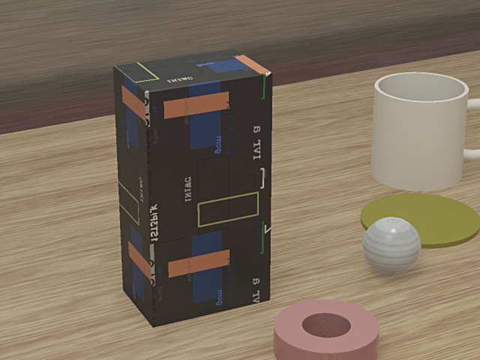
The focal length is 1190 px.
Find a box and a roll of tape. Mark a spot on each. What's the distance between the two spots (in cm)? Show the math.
Box: at (194, 184), depth ≈ 78.4 cm
Roll of tape: at (325, 331), depth ≈ 79.8 cm
Offset in the image plane ≈ 13.2 cm
Depth offset = 79.8 − 78.4 = 1.4 cm
Straight-line distance = √(offset in the image plane² + depth offset²) = √(13.2² + 1.4²) = 13.3 cm
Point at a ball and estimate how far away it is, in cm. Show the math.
Location: (391, 246)
Edges: (362, 246), (420, 246)
Apparent size = 420 − 362 = 58 px
Actual size ≈ 4.2 cm
Distance = focal length × actual size ÷ apparent size = 1190 × 4.2 ÷ 58 = 86.2 cm
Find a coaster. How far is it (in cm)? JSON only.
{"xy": [427, 217], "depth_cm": 96.4}
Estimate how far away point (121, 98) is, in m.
0.788
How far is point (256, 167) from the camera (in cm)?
80.0
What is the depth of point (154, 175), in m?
0.768
